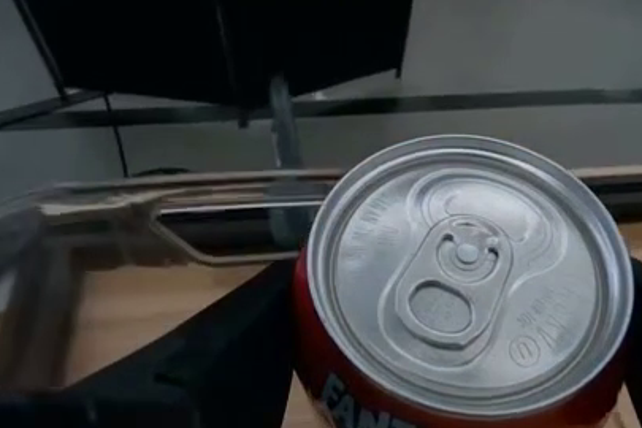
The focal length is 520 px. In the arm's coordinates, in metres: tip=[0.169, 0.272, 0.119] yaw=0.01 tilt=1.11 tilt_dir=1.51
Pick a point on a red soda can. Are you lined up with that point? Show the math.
Red soda can: pixel (462, 278)
Where the gripper would land if lowered vertically: (441, 285)
Error right in the image: about -0.001 m
Error up in the image: about -0.013 m
Image right, in the arm's axes = (cos(yaw), sin(yaw)) = (cos(0.01), sin(0.01)) = (1.000, 0.010)
Image up, in the arm's axes = (-sin(yaw), cos(yaw)) = (-0.010, 1.000)
Move = error right * image right + error up * image up = -0.001 * (1.000, 0.010) + (-0.013) * (-0.010, 1.000) = (-0.001, -0.013) m
Goal = tip + move = (0.169, 0.272) + (-0.001, -0.013) = (0.168, 0.259) m
Length of the move = sqrt((-0.001)^2 + (-0.013)^2) = 0.013 m
Lined up (within 0.02 m)? 0.013 < 0.02, so yes
